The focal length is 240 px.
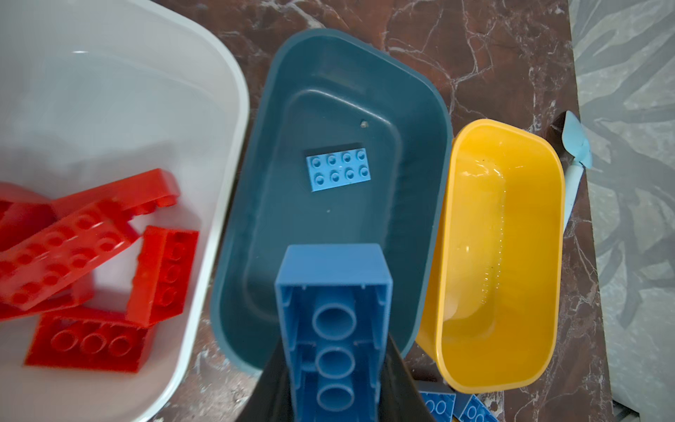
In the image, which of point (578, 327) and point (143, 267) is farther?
point (578, 327)

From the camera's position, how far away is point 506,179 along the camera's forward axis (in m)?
0.313

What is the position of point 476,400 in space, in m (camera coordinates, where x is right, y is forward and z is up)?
(0.164, 0.275, -0.207)

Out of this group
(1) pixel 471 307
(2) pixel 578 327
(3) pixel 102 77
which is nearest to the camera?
(3) pixel 102 77

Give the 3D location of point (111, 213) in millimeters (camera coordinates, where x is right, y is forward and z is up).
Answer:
(-144, 152, -2)

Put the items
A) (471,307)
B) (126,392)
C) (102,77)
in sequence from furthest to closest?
(471,307) → (102,77) → (126,392)

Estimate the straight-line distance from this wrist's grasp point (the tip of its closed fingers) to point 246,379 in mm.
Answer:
176

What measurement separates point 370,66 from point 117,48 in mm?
194

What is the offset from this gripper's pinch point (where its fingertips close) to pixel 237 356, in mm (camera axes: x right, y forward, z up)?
(-63, 60, -38)

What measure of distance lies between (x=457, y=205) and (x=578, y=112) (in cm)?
29.5

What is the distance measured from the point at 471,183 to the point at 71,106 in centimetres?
39.6

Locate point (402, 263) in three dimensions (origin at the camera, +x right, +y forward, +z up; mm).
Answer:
(64, 230, -49)

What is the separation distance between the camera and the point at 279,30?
23.2 centimetres

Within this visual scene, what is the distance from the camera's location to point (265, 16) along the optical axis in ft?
0.748

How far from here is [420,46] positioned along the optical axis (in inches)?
11.30

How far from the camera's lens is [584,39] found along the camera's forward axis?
0.416m

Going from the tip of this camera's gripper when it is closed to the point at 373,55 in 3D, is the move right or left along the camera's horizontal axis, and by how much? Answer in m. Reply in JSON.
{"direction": "right", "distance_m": 0.031}

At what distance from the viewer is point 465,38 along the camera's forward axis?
31.0 centimetres

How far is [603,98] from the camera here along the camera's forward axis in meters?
0.405

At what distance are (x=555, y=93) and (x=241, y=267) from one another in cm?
50.3

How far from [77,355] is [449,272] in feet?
1.122

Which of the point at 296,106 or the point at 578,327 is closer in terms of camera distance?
the point at 296,106

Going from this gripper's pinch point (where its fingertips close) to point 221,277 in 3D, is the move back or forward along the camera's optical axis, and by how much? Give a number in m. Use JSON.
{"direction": "forward", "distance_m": 0.058}

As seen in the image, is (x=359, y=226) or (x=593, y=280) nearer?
(x=359, y=226)

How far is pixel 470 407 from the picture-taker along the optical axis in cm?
27.4

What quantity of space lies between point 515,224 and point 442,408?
8.82 inches

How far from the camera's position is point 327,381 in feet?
0.226
